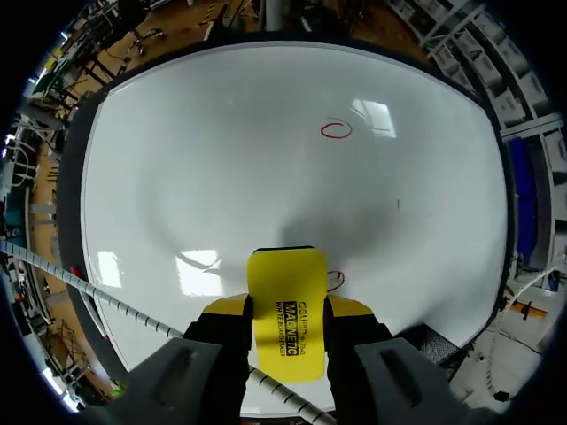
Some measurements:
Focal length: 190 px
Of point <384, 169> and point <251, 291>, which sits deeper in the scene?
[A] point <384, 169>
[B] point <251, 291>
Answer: A
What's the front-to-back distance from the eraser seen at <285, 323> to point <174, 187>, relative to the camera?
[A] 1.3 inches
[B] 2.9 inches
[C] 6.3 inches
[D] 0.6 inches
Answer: B
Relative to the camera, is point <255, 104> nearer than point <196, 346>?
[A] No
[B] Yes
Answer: A
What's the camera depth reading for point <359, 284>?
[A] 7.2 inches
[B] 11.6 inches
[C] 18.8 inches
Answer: A
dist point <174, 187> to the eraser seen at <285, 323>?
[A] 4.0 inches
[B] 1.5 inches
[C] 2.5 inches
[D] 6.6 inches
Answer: D
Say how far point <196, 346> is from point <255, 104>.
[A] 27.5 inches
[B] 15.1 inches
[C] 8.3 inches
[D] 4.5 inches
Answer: C
